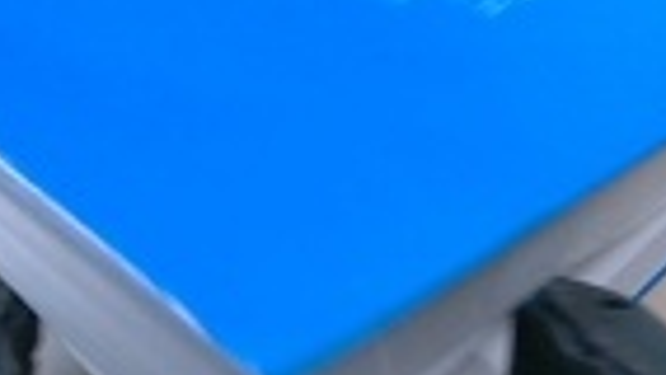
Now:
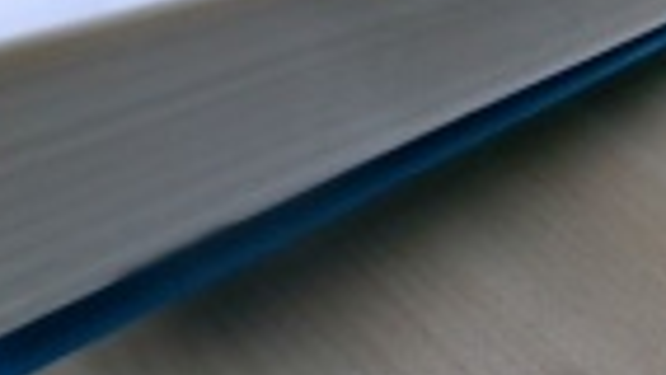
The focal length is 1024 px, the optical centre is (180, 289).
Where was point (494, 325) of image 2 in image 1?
out of view
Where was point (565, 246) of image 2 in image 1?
hidden
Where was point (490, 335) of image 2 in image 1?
out of view
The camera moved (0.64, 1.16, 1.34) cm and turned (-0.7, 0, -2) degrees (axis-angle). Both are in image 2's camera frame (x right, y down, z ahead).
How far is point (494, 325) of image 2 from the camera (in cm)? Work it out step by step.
In image 1: out of view, so can't triangulate
Depth ≈ 11.6 cm
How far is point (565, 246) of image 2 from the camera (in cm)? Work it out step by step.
In image 1: hidden, so can't triangulate
Depth ≈ 12.1 cm
